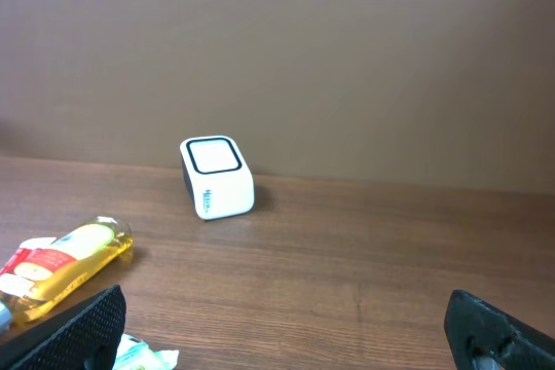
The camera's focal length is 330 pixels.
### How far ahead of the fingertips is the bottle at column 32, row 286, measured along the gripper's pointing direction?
16 cm along the approach axis.

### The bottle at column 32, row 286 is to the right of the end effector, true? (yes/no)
No

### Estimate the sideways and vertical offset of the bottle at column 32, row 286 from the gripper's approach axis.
Move the gripper 23 cm left and 14 cm down.

